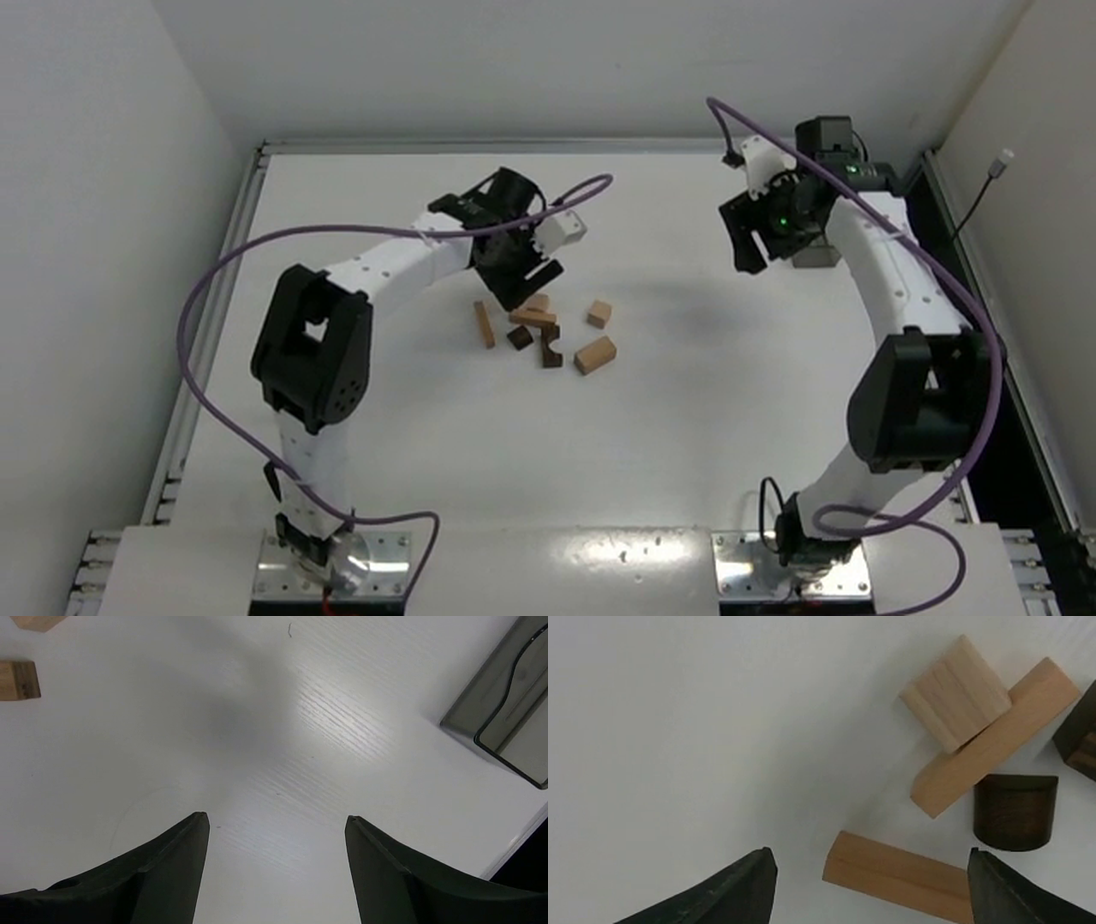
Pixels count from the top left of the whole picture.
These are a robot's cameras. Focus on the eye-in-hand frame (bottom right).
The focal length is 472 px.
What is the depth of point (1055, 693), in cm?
16.6
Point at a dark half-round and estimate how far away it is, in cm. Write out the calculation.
Position in the image: (1016, 811)
Edge pixels: (974, 811), (1053, 814)
Span in the image = sqrt((1053 - 974)^2 + (814 - 811)^2) = 79 px
Physical span ≈ 3.3 cm
Distance = focal length * physical span / span in the image = 472 * 3.3 / 79 = 19.7 cm
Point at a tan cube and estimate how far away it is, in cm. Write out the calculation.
Position in the image: (956, 695)
Edge pixels: (922, 723), (989, 668)
Span in the image = sqrt((989 - 922)^2 + (723 - 668)^2) = 87 px
Physical span ≈ 3.0 cm
Distance = focal length * physical span / span in the image = 472 * 3.0 / 87 = 16.3 cm
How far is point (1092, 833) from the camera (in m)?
0.21
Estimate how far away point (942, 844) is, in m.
0.23
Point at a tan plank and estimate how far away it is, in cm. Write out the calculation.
Position in the image: (994, 749)
Edge pixels: (920, 807), (1065, 674)
Span in the image = sqrt((1065 - 920)^2 + (807 - 674)^2) = 197 px
Physical span ≈ 7.3 cm
Distance = focal length * physical span / span in the image = 472 * 7.3 / 197 = 17.5 cm
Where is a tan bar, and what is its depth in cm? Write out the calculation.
Position in the image: (898, 877)
Edge pixels: (896, 903), (912, 853)
Span in the image = sqrt((912 - 896)^2 + (903 - 853)^2) = 52 px
Physical span ≈ 2.5 cm
Distance = focal length * physical span / span in the image = 472 * 2.5 / 52 = 22.7 cm
